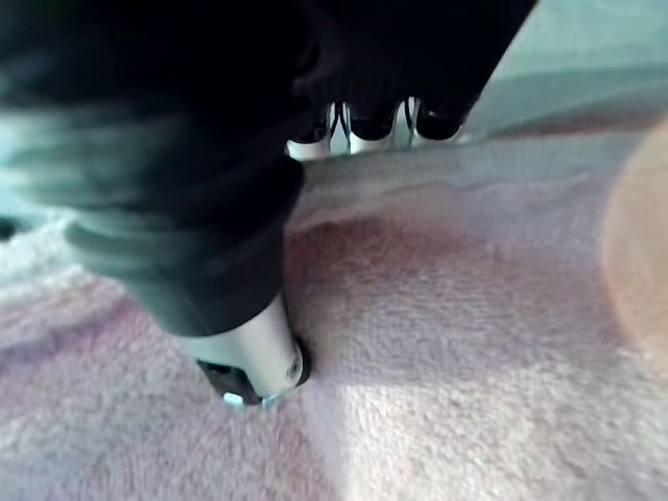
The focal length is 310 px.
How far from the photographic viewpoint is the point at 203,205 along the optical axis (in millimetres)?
61

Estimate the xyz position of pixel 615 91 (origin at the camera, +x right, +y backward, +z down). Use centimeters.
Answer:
(13.7, -14.6, -8.0)

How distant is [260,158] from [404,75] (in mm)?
56

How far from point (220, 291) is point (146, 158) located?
1.44 inches

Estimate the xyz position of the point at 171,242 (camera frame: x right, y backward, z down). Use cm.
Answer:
(-3.0, -6.2, -0.4)

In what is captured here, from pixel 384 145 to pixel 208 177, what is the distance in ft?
0.353

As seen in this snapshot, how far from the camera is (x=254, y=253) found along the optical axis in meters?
0.086

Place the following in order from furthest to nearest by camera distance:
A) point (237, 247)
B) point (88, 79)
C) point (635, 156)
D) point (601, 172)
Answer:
point (601, 172) > point (635, 156) > point (237, 247) > point (88, 79)

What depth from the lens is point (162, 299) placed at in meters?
0.072

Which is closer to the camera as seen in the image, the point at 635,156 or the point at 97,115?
the point at 97,115

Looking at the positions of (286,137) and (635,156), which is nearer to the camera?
(286,137)

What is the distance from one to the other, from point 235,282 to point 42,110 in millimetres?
50

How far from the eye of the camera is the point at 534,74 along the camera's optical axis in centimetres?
14.8

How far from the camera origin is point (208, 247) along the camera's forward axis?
0.220 feet

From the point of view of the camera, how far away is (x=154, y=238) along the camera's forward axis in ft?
0.199

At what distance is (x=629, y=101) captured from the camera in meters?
0.147

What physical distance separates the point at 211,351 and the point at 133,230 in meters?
0.046

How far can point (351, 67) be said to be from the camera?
0.091 metres

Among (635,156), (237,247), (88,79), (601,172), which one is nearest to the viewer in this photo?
(88,79)

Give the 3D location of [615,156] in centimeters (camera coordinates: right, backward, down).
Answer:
(15.5, -16.6, -5.6)

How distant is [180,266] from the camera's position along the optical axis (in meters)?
0.065

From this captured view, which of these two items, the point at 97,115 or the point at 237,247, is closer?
the point at 97,115
